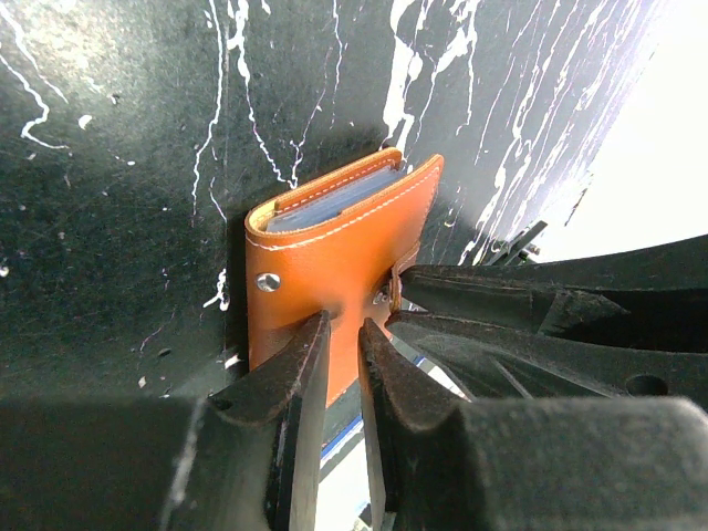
**Order pixel x=285, y=458 and pixel x=488, y=263 by distance to the camera: which is closest?**
pixel x=285, y=458

**How far apart, point to point, are pixel x=303, y=440 and pixel x=486, y=495, in mm? Digits only.**
62

**What's the camera depth reading for pixel x=486, y=495, in mm? Digits only.**
30

**Estimate the camera's range to pixel x=543, y=364. Answer in mm. Digits only.**
132

**Which one is closer up, pixel x=633, y=148 or pixel x=510, y=440?**
pixel x=510, y=440

